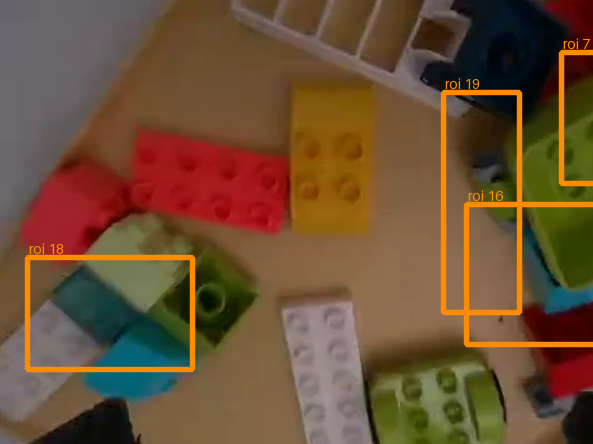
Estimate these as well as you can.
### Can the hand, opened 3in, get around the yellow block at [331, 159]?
Yes

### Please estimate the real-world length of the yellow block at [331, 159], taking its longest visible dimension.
2.4in

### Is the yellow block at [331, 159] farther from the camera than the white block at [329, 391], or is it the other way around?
The white block

